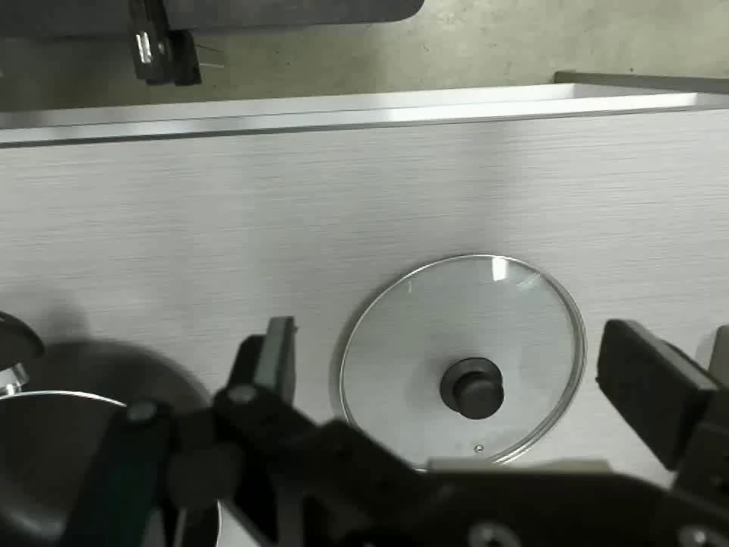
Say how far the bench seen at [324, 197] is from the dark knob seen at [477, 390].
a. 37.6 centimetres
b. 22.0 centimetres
b
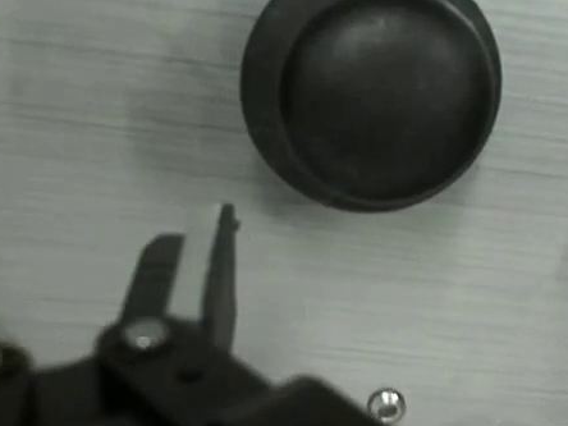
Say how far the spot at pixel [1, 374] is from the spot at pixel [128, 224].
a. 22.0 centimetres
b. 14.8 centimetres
b
